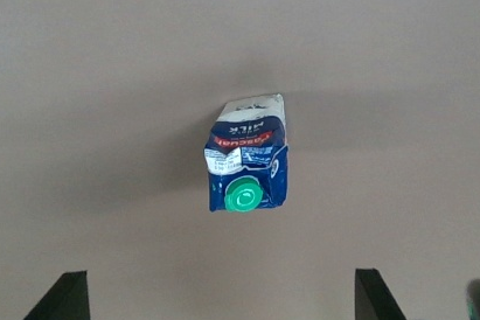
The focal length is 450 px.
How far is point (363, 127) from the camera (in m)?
0.593
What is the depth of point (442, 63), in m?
0.569
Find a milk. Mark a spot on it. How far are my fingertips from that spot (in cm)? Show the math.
Where the fingertips would meet: at (221, 277), depth ≈ 16.4 cm
Milk: at (247, 164), depth ≈ 39.8 cm
Forward = object depth - fingertip depth = 39.8 - 16.4 = 23.4 cm
Right of the fingertips ≈ 0.7 cm
Down from the fingertips ≈ -1.5 cm
Total distance = √(forward² + right² + down²) = √(23.4² + 0.7² + (-1.5)²) = 23.5 cm
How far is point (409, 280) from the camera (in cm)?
64.9
